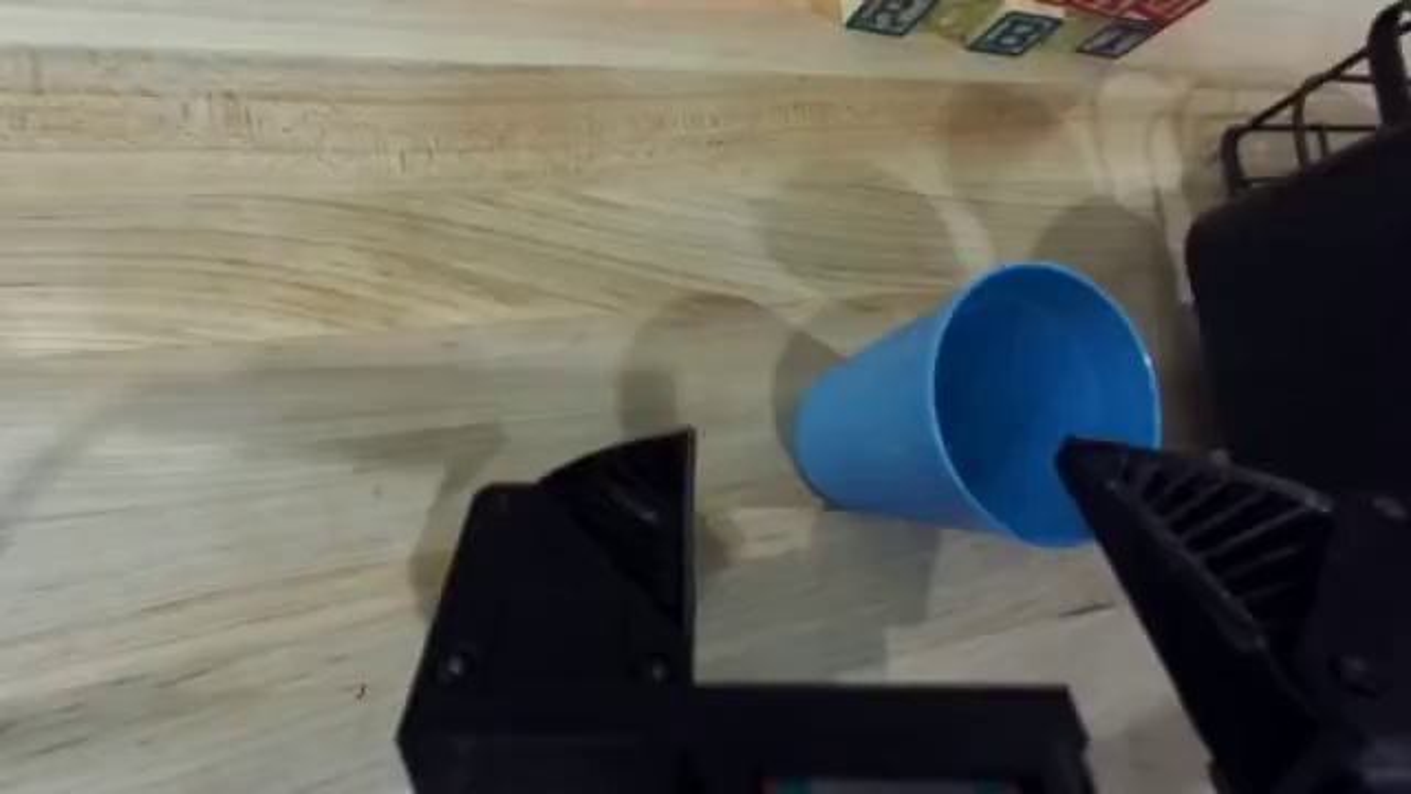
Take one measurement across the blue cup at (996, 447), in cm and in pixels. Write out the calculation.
Real size ≈ 6.8 cm
Edge pixels: (917, 318), (1057, 546)
Size in pixels = √((1057 − 917)² + (546 − 318)²) = 268 px
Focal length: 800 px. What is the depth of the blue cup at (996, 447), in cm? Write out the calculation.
Distance = focal length × real size ÷ size in pixels = 800 × 6.8 ÷ 268 = 20.3 cm
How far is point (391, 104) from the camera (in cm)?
27.0
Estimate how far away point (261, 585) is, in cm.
23.2
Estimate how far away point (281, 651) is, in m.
0.231
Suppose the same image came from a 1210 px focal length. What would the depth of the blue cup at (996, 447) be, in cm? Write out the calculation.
Distance = focal length × real size ÷ size in pixels = 1210 × 6.8 ÷ 268 = 30.7 cm
